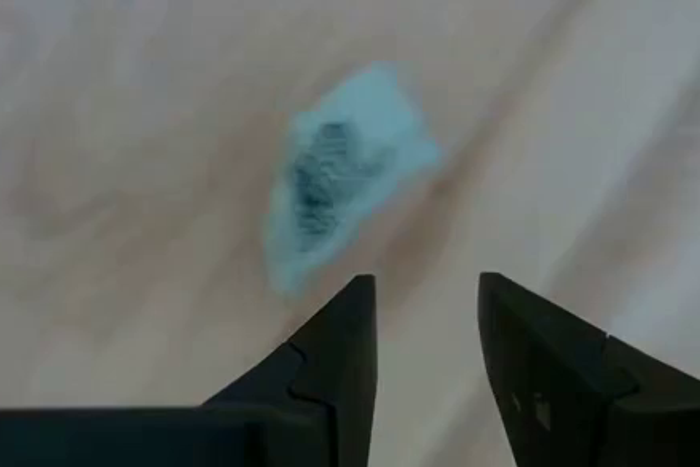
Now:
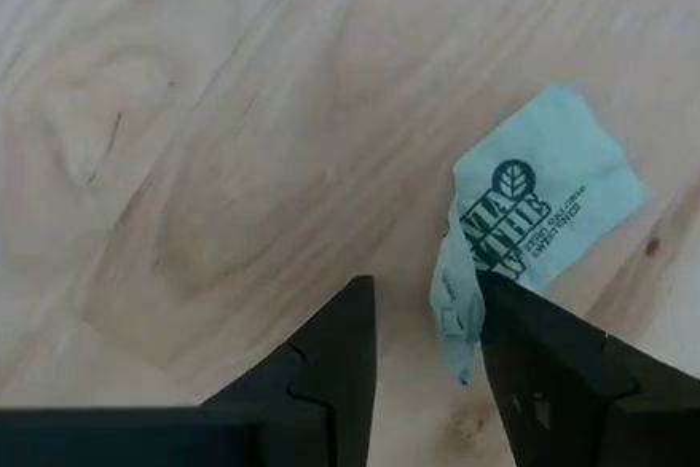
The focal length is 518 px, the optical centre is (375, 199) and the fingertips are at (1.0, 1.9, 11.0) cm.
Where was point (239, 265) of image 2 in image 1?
[98, 207]
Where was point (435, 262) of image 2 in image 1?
[266, 207]
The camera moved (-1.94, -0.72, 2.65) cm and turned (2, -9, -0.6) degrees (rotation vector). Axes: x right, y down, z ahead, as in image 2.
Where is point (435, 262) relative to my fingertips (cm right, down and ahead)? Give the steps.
In image 1: (266, 207)
Lens distortion: small
Corrected for the turn = (266, 207) rotated by (-2, 9, 0.6) degrees = (349, 224)
Disparity in x = 349 - 435 = -86 px
Pixels from centre = 349 - 375 = -26 px
Depth = (focal length * move right - pixels from centre * move ahead) / disparity = (518 * (-1.94) - (-26) * 2.65) / (-86) = (-1004.92 - (-68.9)) / (-86) = -936.02 / (-86) = 10.9 cm
Right of the camera = (x - centre x) * depth / focal length = (435 - 375) * 10.9 / 518 = 1.3 cm
Down from the camera = (y - centre y) * depth / focal length = (262 - 199) * 10.9 / 518 = 1.3 cm
Offset = (right, down, depth) - fingertips = (1.3, 1.3, 10.9) - (1.0, 1.9, 11.0) = (0.3, -0.6, -0.1) cm
Would the fingertips close on that exact spot? yes
